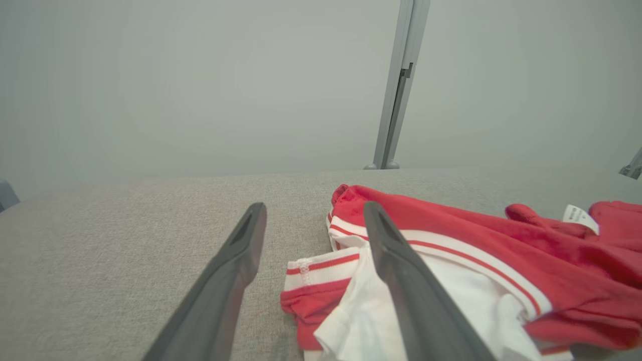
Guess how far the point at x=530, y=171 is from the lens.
423 mm

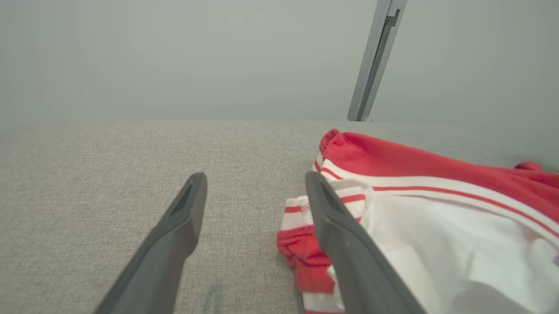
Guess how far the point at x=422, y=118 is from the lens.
736 mm

